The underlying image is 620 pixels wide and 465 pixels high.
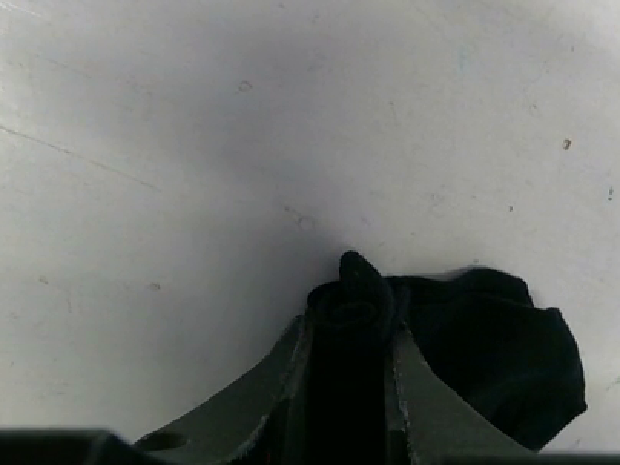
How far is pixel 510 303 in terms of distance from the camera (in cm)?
16.4

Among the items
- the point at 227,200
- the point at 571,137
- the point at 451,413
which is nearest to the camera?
the point at 451,413

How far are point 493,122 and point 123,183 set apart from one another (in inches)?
3.45

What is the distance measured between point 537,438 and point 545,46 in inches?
4.50

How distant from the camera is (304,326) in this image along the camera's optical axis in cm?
13.5

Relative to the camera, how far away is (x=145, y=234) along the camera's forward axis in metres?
0.13

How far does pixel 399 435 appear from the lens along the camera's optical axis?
7.6 centimetres

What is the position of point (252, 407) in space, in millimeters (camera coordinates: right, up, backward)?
(-8, -26, -90)

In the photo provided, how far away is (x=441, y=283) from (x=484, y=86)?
5.3cm

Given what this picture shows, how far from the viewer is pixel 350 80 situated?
0.13 metres

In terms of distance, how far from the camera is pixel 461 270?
6.43 inches

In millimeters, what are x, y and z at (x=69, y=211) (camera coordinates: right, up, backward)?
(-48, 4, -127)

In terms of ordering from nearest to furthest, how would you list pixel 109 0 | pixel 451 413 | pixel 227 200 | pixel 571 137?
pixel 451 413
pixel 109 0
pixel 227 200
pixel 571 137

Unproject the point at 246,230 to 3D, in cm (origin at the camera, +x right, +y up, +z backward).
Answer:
(-1.4, 0.0, -14.0)

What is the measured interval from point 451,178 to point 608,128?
49 millimetres

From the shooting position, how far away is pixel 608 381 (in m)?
0.20

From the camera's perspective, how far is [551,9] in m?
0.14

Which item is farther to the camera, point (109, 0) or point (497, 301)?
point (497, 301)

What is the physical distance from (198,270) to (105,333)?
0.03m

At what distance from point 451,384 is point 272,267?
0.191ft

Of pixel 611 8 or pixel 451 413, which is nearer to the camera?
pixel 451 413

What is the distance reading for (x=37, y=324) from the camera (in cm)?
13.4

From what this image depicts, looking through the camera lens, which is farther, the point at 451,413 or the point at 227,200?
the point at 227,200
